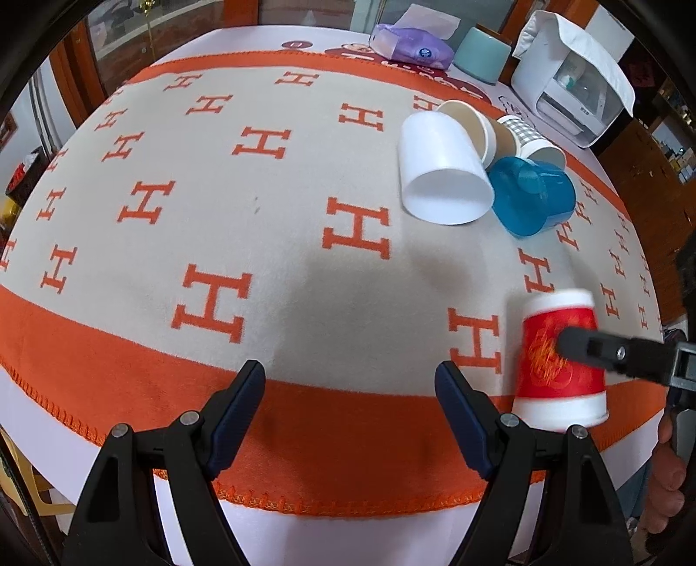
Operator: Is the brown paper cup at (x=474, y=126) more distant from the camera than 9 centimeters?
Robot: Yes
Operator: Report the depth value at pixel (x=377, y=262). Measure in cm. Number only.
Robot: 17.2
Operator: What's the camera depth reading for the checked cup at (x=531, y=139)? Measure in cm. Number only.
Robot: 19.4
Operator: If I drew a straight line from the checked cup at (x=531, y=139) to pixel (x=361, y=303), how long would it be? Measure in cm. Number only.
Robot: 25.1
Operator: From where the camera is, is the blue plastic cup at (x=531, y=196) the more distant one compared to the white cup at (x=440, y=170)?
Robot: Yes
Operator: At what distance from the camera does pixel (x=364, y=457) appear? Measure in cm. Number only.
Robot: 12.9
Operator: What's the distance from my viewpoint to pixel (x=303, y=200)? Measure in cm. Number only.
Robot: 18.0
